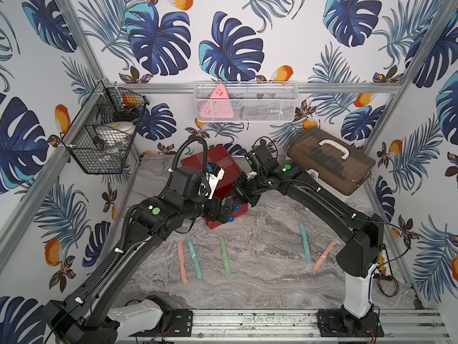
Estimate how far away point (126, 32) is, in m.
0.809
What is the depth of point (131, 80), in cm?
94.8
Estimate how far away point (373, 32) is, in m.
0.810
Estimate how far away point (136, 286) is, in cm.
83.6
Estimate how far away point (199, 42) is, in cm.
83.8
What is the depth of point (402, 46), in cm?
84.8
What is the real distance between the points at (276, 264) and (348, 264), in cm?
40.1
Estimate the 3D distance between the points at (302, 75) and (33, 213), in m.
0.983
